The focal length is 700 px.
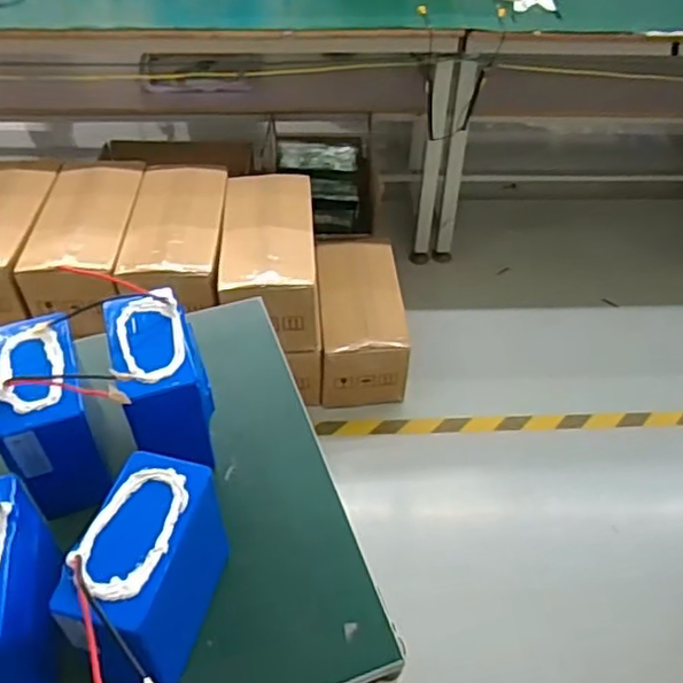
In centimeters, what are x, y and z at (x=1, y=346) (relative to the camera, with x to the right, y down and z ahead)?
(-32.6, 0.4, 68.2)

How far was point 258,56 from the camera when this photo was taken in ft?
6.69

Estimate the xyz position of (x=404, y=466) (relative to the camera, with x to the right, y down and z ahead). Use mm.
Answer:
(147, 288, 1618)

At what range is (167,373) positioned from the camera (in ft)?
2.18

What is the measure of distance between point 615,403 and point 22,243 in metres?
1.60

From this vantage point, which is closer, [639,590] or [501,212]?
[639,590]

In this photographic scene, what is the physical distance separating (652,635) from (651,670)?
6.8 cm

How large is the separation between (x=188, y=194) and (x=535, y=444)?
38.20 inches

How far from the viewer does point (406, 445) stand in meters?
1.63

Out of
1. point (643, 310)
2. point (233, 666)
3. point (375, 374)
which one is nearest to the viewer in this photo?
point (233, 666)

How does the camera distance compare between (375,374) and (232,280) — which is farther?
(375,374)

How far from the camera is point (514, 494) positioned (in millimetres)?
1583

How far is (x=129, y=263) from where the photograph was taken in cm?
145.6

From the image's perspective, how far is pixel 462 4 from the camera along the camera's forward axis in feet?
5.33

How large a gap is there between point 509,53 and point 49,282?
1.11 metres

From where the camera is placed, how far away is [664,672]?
4.769ft

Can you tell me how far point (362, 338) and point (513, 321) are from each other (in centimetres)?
58.3

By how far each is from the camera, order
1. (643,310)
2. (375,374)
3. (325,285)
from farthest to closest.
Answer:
(643,310)
(325,285)
(375,374)

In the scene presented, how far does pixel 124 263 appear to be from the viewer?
4.785 feet

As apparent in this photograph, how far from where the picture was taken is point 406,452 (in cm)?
162.3

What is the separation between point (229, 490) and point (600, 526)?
3.481ft

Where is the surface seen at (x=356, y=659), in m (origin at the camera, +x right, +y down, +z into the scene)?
(0.014, 0.281, 0.632)

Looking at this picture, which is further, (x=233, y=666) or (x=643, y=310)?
(x=643, y=310)
